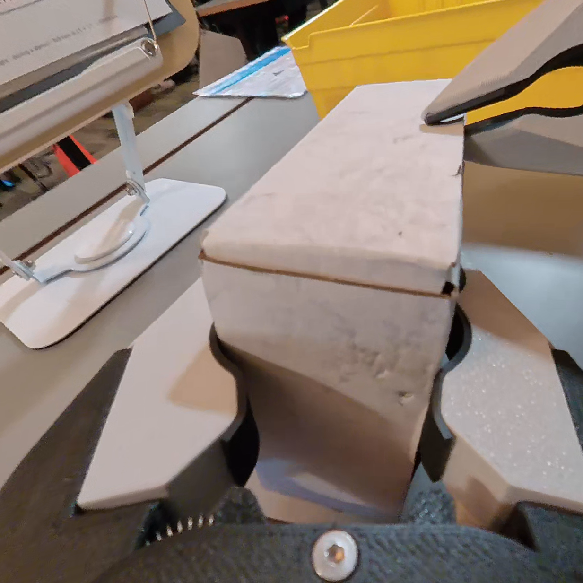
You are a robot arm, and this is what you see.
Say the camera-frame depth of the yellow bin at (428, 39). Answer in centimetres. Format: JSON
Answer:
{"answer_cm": 29}
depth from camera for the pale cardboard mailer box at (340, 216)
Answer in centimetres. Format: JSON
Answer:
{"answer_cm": 8}
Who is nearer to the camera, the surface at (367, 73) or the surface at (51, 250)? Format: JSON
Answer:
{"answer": "surface at (367, 73)"}
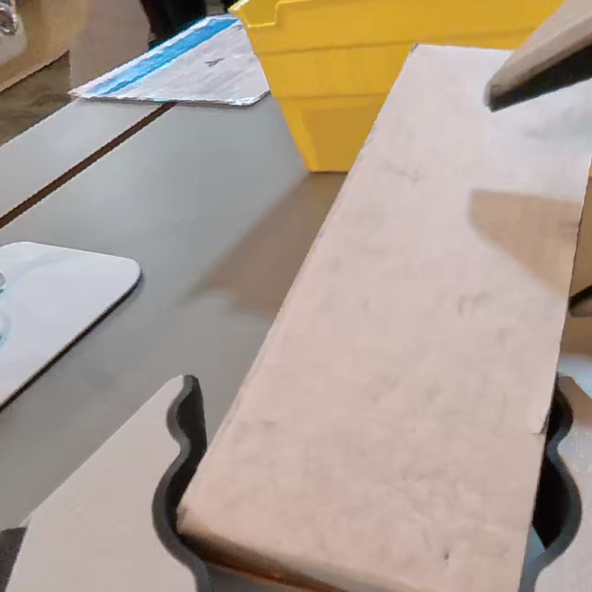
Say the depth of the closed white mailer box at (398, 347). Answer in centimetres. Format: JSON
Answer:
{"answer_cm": 11}
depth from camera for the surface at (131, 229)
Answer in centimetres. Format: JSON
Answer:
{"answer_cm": 48}
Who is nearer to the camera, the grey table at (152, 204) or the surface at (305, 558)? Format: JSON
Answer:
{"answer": "surface at (305, 558)"}
